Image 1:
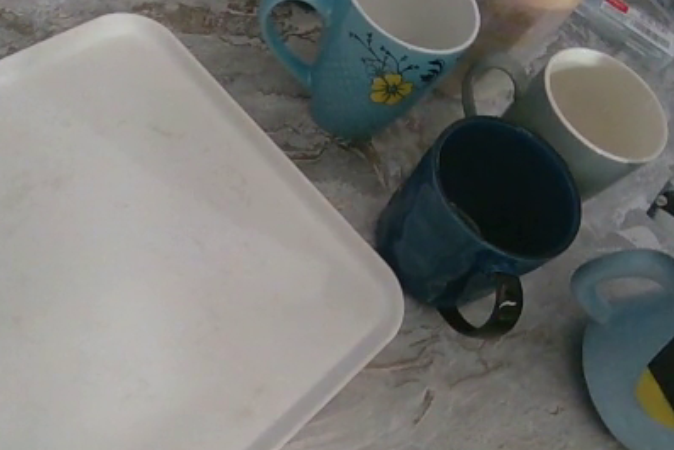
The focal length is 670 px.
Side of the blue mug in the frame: right.
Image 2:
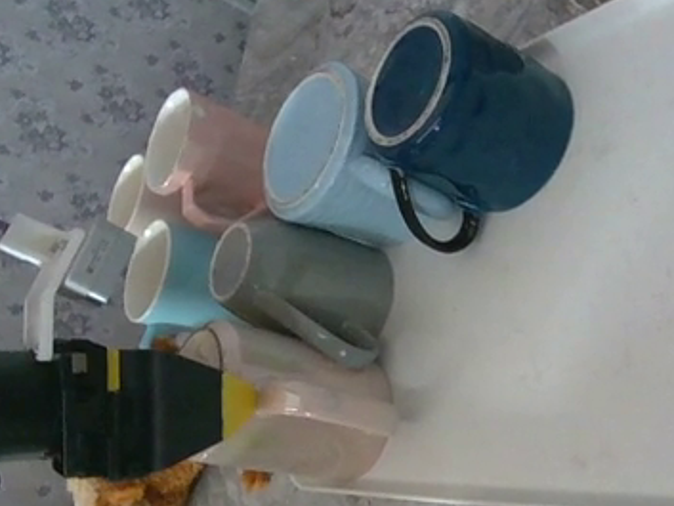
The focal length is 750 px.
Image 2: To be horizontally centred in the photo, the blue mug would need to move left.
